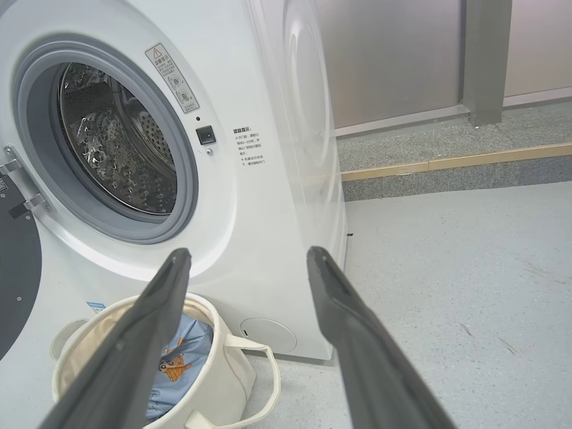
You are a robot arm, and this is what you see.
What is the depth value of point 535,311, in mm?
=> roughly 602 mm
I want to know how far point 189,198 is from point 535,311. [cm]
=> roughly 68 cm
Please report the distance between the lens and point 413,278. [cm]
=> roughly 73 cm
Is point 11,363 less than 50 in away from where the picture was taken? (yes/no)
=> yes
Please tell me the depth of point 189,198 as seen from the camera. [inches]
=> roughly 17 in
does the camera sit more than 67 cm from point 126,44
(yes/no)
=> no
